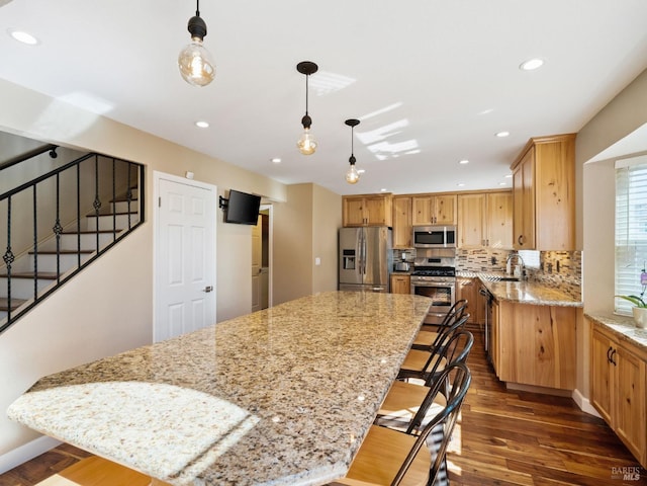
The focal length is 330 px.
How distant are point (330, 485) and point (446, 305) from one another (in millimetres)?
4334

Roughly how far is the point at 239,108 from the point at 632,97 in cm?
246

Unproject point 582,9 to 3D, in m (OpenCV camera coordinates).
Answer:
(1.08, -0.97, 1.38)

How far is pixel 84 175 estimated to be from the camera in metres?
3.62

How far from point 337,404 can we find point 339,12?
4.91 feet

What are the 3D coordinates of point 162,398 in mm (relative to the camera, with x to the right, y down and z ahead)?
(-443, 426, 917)

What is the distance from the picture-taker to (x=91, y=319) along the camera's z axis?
2.42m

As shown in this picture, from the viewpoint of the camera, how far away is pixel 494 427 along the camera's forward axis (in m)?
2.40

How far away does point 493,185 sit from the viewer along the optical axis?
5242 mm

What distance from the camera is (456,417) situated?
1022 millimetres

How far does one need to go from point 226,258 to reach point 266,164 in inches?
46.5

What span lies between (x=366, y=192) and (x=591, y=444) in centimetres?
444

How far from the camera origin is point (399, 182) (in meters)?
5.03

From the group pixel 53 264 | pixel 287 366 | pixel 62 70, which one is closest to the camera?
pixel 287 366

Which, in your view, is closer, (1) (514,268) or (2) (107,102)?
(2) (107,102)

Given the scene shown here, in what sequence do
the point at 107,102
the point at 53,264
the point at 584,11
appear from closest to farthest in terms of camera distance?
the point at 584,11 → the point at 107,102 → the point at 53,264

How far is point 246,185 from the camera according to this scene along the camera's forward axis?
4.14 meters

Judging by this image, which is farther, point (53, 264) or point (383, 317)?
point (53, 264)

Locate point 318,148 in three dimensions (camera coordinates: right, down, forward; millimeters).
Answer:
(-45, -925, 3264)

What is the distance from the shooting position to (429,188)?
18.4ft

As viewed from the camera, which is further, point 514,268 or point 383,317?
point 514,268

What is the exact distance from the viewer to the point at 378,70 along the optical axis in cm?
186

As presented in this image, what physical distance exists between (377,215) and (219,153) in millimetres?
3267
